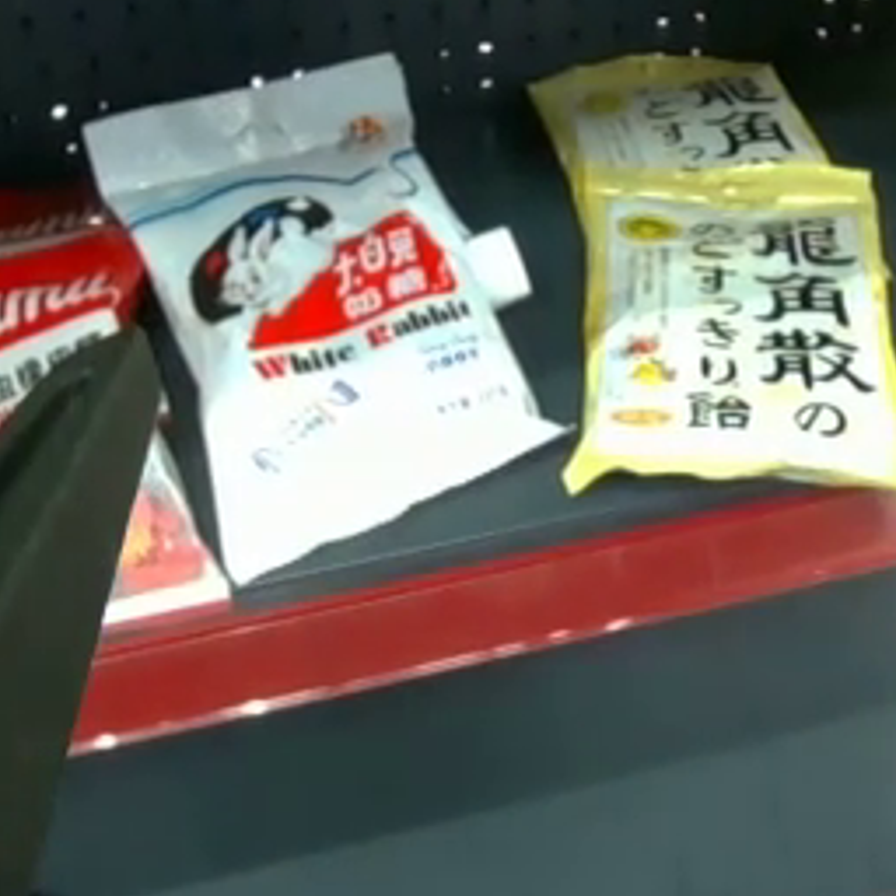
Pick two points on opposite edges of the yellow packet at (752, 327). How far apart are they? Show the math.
Physical span ≈ 12.2 cm
Endpoints: (588, 329), (889, 326)
Apparent span = √((889 - 588)² + (329 - 326)²) = 301 px
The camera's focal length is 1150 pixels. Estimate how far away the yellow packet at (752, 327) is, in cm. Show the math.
Depth = focal length × physical span / apparent span = 1150 × 12.2 / 301 = 46.6 cm
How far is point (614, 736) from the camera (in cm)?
79.0
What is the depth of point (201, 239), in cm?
46.4
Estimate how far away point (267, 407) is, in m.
0.43
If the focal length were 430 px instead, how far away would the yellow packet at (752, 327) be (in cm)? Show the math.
Depth = focal length × physical span / apparent span = 430 × 12.2 / 301 = 17.4 cm
